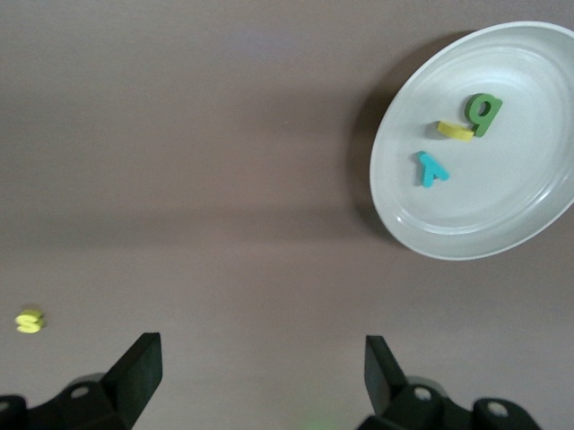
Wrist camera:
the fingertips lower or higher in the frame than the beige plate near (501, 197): lower
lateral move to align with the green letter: right: 172 millimeters
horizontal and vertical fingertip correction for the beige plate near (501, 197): right: 213 millimeters, then up: 58 millimeters
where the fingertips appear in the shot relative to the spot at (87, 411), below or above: above
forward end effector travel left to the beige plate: 167 millimeters
